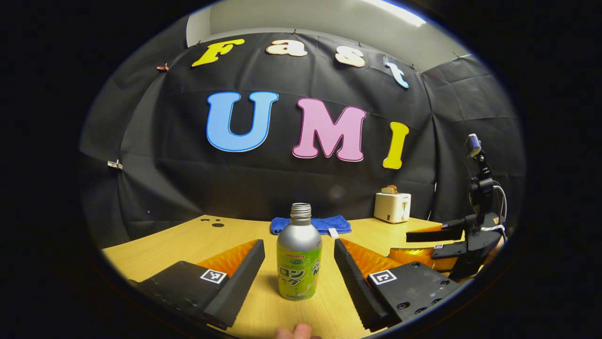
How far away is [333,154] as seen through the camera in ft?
2.262

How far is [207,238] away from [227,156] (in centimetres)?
38.4

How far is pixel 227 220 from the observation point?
0.572 metres

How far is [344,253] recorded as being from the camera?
0.112m

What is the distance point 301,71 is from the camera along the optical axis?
2.025 feet

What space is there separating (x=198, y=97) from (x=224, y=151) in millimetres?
370

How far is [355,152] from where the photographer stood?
2.335 ft

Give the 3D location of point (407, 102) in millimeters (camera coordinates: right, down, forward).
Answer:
(727, -557, 777)

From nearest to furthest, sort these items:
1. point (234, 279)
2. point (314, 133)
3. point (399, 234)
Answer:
1. point (234, 279)
2. point (399, 234)
3. point (314, 133)

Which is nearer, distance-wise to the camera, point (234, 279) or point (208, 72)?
point (234, 279)

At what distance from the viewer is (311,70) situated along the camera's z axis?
2.059ft

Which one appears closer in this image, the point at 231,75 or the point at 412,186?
the point at 231,75

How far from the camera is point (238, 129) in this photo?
582mm

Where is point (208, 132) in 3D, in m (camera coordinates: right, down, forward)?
(-0.419, -0.201, 0.550)

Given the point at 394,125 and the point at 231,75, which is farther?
the point at 394,125

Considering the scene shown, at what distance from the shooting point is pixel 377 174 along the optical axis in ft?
2.499

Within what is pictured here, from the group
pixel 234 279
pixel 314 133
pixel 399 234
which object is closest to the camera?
pixel 234 279

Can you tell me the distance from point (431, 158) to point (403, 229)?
70.9 cm

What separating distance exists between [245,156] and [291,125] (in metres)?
0.246

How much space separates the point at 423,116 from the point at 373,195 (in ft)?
2.712

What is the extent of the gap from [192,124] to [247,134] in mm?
298

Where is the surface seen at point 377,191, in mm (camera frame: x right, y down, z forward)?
(404, 119, 771)

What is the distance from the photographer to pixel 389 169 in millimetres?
778
